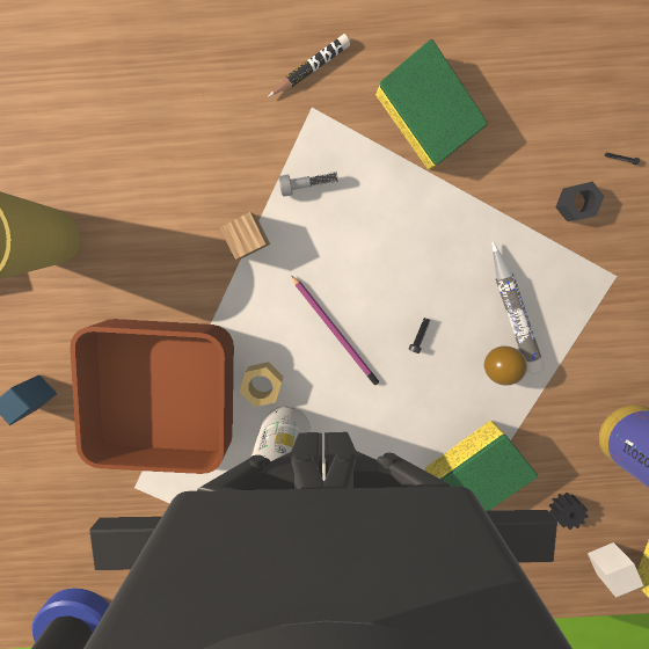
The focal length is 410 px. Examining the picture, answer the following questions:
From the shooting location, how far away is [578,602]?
489 millimetres

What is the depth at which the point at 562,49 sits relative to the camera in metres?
0.373

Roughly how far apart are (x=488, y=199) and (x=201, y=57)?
30.2cm

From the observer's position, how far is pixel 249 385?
1.382 feet

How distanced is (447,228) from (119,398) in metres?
0.384

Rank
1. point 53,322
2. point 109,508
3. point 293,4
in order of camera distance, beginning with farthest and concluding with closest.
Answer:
point 109,508, point 53,322, point 293,4

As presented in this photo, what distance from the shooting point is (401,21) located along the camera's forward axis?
14.49 inches

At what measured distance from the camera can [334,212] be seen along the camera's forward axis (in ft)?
1.313

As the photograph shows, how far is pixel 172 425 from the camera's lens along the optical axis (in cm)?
44.0

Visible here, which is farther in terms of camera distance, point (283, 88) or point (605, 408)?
point (605, 408)

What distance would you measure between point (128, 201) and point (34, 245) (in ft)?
0.323

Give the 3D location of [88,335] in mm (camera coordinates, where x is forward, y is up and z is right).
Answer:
(401, -11, -233)

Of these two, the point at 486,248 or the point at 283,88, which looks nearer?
the point at 283,88

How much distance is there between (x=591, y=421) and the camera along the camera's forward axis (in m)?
0.444

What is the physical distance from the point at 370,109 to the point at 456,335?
0.238m

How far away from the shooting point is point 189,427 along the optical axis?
44.1 centimetres

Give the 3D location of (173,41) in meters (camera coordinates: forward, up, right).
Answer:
(0.371, 0.259, -0.138)

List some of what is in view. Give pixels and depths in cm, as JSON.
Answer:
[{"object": "bolt", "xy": [420, 336], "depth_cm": 41.5}, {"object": "nut", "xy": [254, 392], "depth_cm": 42.6}, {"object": "pencil", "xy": [335, 330], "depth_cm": 41.7}, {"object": "marker", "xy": [517, 313], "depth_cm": 40.3}, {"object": "block", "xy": [245, 235], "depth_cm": 37.3}, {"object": "ball", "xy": [505, 365], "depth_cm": 39.2}]
